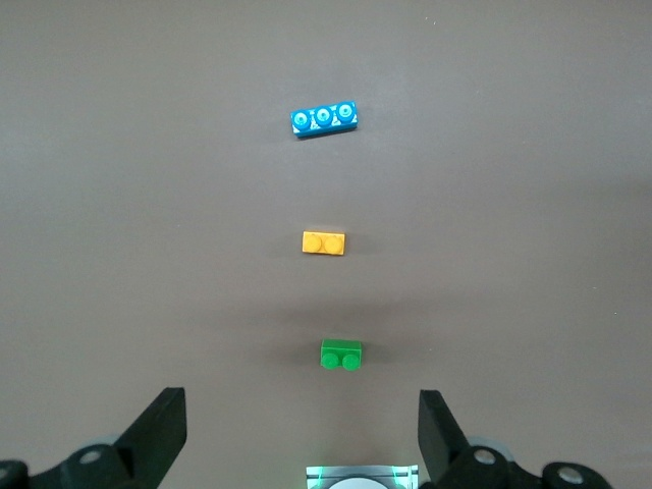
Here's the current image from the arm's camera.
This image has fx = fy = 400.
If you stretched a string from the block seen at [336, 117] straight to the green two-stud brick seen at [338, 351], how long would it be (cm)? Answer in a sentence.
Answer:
A string stretched from the block seen at [336, 117] to the green two-stud brick seen at [338, 351] would measure 35.3 centimeters.
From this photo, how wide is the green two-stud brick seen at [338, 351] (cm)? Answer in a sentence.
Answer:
From the image, the width of the green two-stud brick seen at [338, 351] is estimated at 4.1 centimeters.
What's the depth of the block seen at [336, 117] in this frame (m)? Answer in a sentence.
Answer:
The camera is separated from the block seen at [336, 117] by 0.567 meters.
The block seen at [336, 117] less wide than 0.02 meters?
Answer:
no
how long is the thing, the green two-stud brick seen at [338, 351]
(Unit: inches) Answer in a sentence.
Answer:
The physical length of the green two-stud brick seen at [338, 351] comes to roughly 2.5 inches.
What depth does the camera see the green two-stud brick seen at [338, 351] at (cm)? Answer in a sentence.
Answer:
Relative to the camera, the green two-stud brick seen at [338, 351] sits at a depth of 61.8 centimeters.
